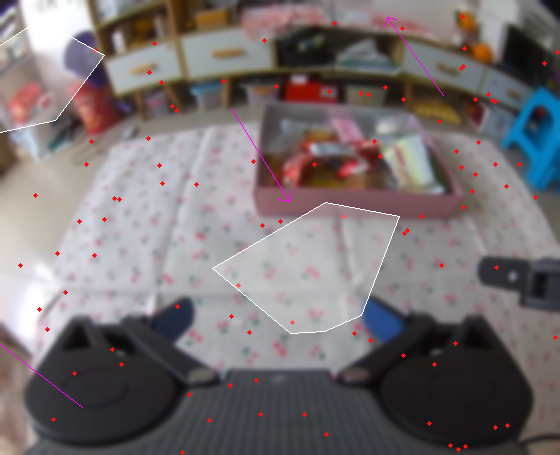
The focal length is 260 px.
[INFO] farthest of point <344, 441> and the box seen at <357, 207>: box seen at <357, 207>
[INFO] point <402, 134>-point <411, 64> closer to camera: point <402, 134>
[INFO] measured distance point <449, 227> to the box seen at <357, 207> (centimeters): 13.2
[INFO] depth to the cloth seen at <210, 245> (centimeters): 27.4
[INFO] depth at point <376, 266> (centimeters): 25.3
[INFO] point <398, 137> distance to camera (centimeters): 27.5
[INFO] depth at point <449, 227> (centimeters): 28.0
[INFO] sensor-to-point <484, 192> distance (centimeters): 31.5
